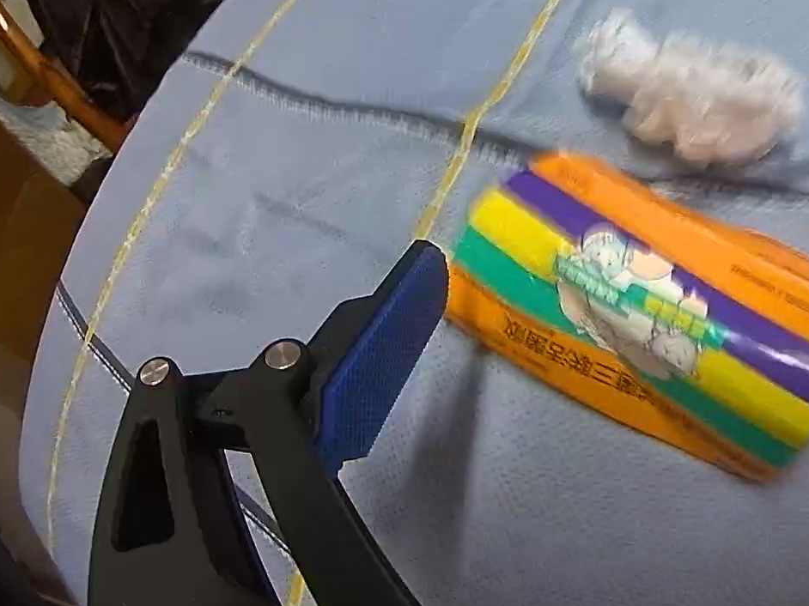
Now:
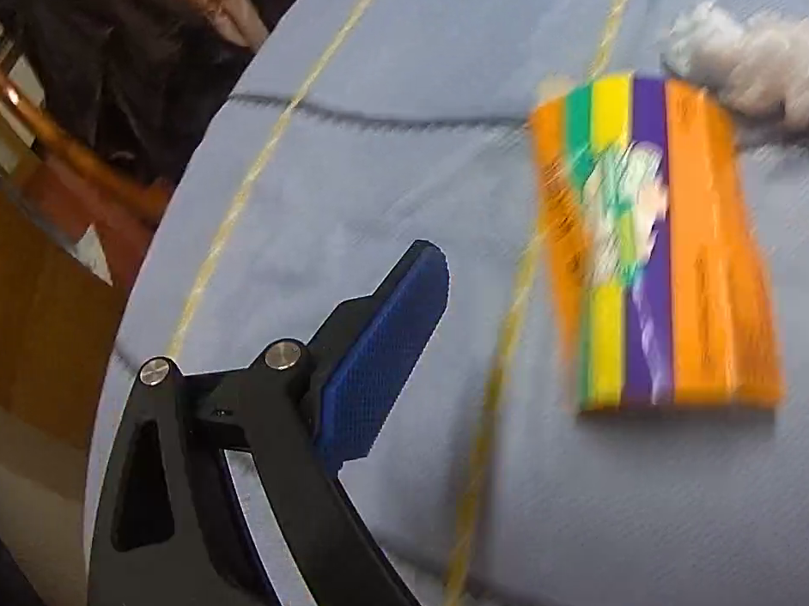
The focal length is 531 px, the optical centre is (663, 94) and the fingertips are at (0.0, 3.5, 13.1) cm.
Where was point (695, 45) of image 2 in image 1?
[598, 61]
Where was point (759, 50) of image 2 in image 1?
[660, 77]
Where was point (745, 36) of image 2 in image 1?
[651, 59]
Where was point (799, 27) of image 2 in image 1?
[711, 56]
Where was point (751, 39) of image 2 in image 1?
[654, 64]
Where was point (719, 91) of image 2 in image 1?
[623, 114]
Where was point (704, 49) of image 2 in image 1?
[606, 67]
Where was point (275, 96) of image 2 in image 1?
[221, 58]
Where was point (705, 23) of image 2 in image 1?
[611, 39]
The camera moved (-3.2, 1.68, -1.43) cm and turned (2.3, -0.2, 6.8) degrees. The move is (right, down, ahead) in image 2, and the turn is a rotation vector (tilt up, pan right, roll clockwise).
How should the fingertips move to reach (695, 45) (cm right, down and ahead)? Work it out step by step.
Match in image 1: (598, 61)
Lens distortion: small
Without the rotation = (598, 61) rotated by (-2.3, 0.2, -6.8) degrees = (598, 90)
Parallax in x = 598 - 695 = -97 px
Pixels from centre = 598 - 663 = -65 px
Depth = (focal length × move right - pixels from centre × move ahead) / parallax = (531 × (-3.2) - (-65) × (-1.43)) / (-97) = (-1699.2 - 92.95) / (-97) = -1792.15 / (-97) = 18.5 cm
Right of the camera = (x - centre x) × depth / focal length = (695 - 663) × 18.5 / 531 = 1.1 cm
Down from the camera = (y - centre y) × depth / focal length = (45 - 94) × 18.5 / 531 = -1.7 cm
Offset = (right, down, depth) - fingertips = (1.1, -1.7, 18.5) - (0.0, 3.5, 13.1) = (1.1, -5.2, 5.4) cm
Would the fingertips close on that exact spot? no
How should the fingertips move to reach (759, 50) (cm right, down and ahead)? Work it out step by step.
Match in image 1: (660, 77)
Lens distortion: small
Without the rotation = (660, 77) rotated by (-2.3, 0.2, -6.8) degrees = (661, 99)
Parallax in x = 661 - 759 = -98 px
Pixels from centre = 661 - 663 = -2 px
Depth = (focal length × move right - pixels from centre × move ahead) / parallax = (531 × (-3.2) - (-2) × (-1.43)) / (-98) = (-1699.2 - 2.86) / (-98) = -1702.06 / (-98) = 17.4 cm
Right of the camera = (x - centre x) × depth / focal length = (759 - 663) × 17.4 / 531 = 3.1 cm
Down from the camera = (y - centre y) × depth / focal length = (50 - 94) × 17.4 / 531 = -1.4 cm
Offset = (right, down, depth) - fingertips = (3.1, -1.4, 17.4) - (0.0, 3.5, 13.1) = (3.1, -4.9, 4.3) cm
Would the fingertips close on that exact spot? no
